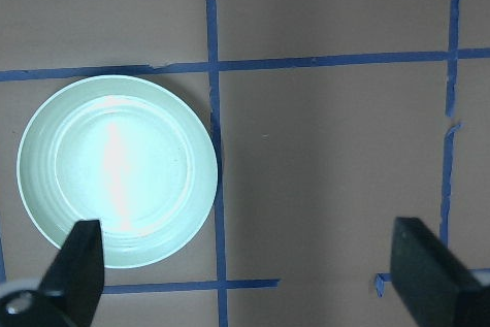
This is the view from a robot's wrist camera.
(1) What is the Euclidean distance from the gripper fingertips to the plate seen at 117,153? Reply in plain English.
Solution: Straight-line range from the fingertips to the plate seen at 117,153: 34.9 cm.
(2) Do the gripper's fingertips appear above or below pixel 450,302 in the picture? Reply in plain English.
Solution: In the picture, the gripper's fingertips are above pixel 450,302.
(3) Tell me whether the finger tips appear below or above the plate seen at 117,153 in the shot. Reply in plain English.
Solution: In the shot, the finger tips are below the plate seen at 117,153.
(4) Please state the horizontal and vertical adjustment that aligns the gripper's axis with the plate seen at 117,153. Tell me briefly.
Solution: It's 11.5 cm left and 6.8 cm down.
